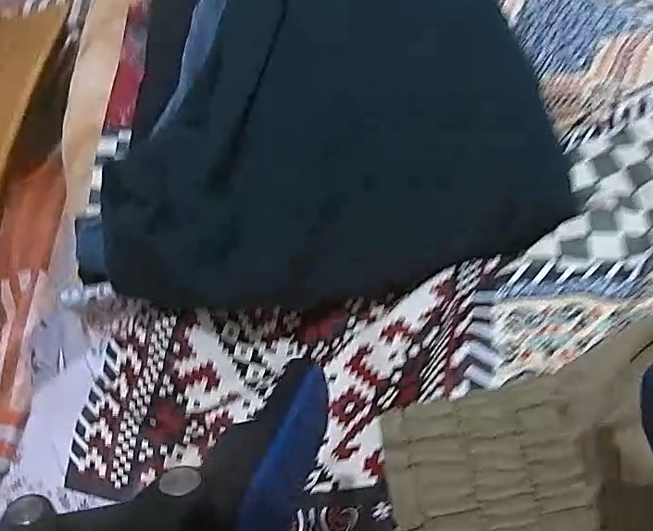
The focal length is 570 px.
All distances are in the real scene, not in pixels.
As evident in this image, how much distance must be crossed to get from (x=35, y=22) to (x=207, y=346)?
1.584 feet

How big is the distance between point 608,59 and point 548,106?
0.160 feet

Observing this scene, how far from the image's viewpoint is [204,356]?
304 mm

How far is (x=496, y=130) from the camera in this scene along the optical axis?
298mm

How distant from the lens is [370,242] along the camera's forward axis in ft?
0.951

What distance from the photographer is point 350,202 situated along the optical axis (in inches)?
11.63

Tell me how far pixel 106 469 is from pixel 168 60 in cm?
26.7

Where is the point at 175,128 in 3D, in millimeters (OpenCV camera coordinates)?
(-90, -76, 315)

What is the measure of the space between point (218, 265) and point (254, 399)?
0.227 ft

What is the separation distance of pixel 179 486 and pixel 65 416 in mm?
236

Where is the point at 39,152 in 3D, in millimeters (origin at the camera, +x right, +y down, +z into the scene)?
(-287, -100, 499)

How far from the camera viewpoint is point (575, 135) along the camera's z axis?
289 mm

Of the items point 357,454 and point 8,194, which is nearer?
point 357,454

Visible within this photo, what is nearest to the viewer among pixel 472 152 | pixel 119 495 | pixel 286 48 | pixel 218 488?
pixel 218 488

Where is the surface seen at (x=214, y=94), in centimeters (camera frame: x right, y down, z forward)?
(-6.9, -9.7, 32.1)

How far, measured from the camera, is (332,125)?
12.28 inches

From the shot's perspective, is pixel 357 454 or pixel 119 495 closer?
pixel 357 454

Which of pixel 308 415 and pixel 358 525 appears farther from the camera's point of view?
pixel 358 525

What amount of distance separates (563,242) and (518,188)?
4.6 centimetres

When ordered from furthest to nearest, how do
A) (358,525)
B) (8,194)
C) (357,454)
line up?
(8,194), (357,454), (358,525)

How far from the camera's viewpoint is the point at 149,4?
425mm

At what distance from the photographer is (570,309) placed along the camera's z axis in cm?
20.4

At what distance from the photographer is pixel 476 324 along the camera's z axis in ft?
0.711
